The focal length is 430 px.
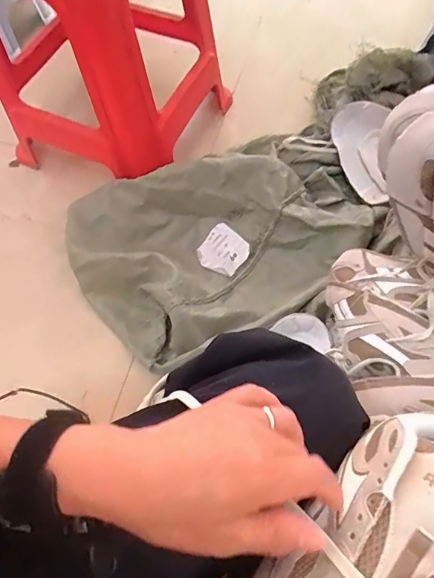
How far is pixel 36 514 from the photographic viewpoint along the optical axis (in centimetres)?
24.3

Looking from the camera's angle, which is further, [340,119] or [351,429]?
[340,119]

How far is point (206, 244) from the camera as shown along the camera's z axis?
2.819 ft

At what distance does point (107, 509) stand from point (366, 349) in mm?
353

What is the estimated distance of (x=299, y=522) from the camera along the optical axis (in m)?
0.237

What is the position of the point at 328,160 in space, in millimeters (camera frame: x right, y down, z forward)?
(229, -264, 875)

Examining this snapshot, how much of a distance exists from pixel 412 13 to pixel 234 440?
1627 mm

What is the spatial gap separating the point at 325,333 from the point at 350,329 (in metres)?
0.166

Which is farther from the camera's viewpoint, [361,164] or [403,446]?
[361,164]

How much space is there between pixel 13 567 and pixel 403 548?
25.4cm

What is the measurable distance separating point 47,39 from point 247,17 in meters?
0.666

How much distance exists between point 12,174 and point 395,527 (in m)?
1.006

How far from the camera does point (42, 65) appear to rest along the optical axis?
3.067 ft

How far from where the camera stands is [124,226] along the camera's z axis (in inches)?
33.03

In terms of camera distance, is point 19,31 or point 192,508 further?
point 19,31

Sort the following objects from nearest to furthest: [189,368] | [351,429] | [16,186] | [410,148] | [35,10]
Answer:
[351,429], [189,368], [410,148], [16,186], [35,10]

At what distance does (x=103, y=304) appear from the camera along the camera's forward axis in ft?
2.708

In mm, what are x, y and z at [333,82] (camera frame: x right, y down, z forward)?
(267, -476, 981)

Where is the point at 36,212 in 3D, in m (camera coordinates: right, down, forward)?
(-0.452, -0.190, 1.067)

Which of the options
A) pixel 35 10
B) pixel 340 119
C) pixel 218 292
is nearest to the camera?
pixel 218 292

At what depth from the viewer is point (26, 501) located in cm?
23.9

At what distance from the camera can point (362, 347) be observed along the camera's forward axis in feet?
1.621

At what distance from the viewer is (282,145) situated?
876 millimetres
